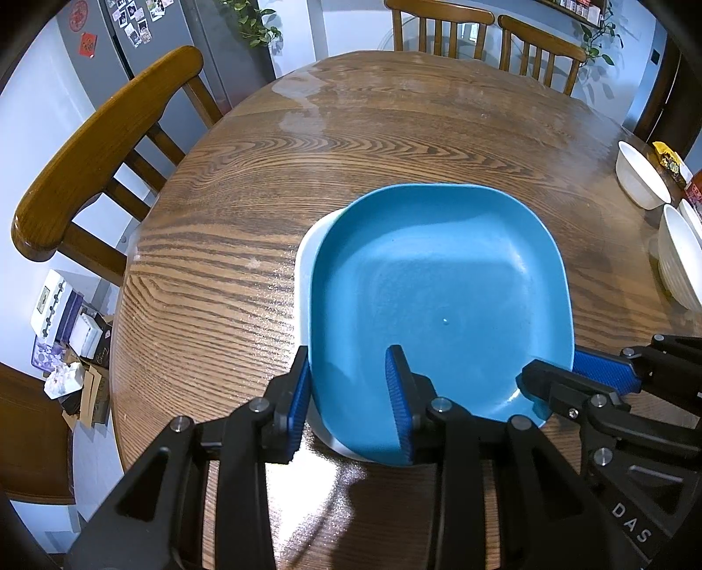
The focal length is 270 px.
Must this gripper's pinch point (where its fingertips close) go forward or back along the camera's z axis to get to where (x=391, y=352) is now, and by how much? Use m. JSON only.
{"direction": "back", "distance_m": 0.019}

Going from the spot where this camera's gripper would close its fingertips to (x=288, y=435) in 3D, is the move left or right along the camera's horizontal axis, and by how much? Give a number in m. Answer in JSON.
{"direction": "left", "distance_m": 0.018}

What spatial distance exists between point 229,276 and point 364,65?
443 millimetres

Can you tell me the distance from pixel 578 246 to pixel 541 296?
0.401 ft

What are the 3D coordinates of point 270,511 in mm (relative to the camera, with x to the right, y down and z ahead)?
(-48, 133, 113)

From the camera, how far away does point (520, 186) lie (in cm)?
20.8

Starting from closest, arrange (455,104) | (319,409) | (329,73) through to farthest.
1. (319,409)
2. (455,104)
3. (329,73)

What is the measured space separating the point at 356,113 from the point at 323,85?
12.5 cm

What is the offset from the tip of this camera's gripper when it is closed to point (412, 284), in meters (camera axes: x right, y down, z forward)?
(0.031, -0.036, 0.003)

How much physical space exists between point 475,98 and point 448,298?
349 mm

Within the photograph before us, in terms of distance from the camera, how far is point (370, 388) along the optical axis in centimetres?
11.8

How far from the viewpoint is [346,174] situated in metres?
0.222

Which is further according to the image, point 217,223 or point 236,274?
point 217,223

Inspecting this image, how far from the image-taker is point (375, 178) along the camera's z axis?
21.7 centimetres

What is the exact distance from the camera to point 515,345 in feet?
0.394

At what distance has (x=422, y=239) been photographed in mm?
139

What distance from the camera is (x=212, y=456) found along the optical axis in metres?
0.063

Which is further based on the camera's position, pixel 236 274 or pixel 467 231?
pixel 236 274

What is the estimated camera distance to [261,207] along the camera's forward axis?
21.2cm

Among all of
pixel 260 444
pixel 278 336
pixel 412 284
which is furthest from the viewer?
pixel 278 336

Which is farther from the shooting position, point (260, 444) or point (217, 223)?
point (217, 223)

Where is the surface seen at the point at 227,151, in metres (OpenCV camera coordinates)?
(-0.146, -0.159, 0.262)

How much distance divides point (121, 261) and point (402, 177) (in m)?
0.323

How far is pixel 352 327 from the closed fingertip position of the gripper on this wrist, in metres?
0.016

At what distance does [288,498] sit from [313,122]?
1.149 ft

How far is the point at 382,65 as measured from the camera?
0.361 meters

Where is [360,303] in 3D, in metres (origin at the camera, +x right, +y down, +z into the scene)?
(0.004, 0.008, 0.130)
